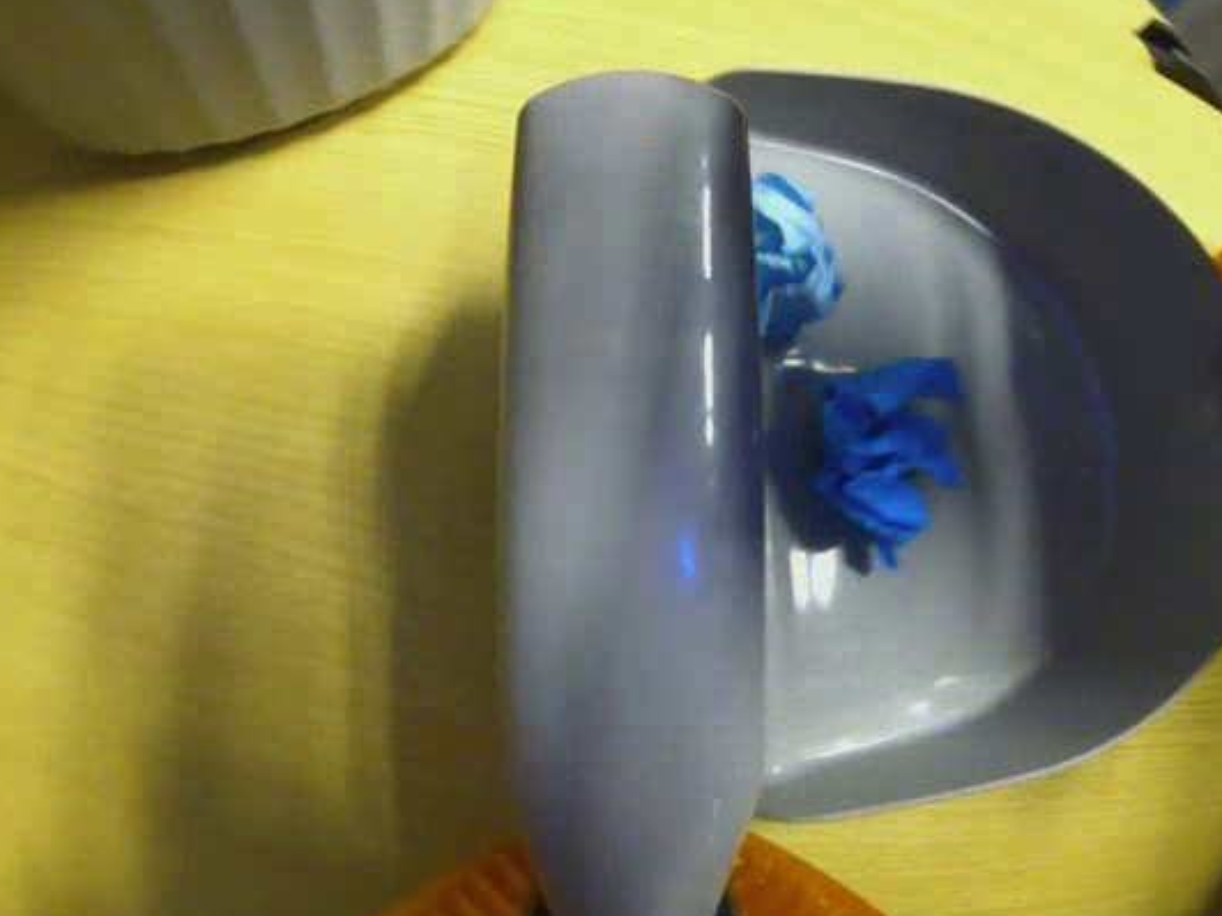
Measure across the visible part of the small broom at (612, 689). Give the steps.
True size ≈ 3.3 cm
Edges: (509, 689), (760, 689)
Size in pixels = 760 - 509 = 251 px
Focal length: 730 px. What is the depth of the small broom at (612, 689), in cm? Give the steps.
Distance = focal length · true size / size in pixels = 730 · 3.3 / 251 = 9.6 cm
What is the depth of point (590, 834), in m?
0.085
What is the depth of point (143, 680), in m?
0.154
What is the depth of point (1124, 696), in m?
0.150
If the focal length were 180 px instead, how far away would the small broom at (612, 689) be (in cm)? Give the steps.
Distance = focal length · true size / size in pixels = 180 · 3.3 / 251 = 2.4 cm
